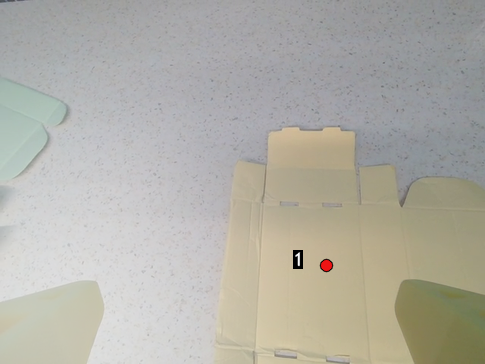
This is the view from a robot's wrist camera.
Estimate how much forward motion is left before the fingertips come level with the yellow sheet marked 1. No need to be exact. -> Along where the gripper points, the separation between its tips and the yellow sheet marked 1 is 0.16 m.
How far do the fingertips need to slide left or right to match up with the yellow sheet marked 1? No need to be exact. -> Lining my fingers up with the yellow sheet marked 1 takes a sideways move of 0.08 m right.
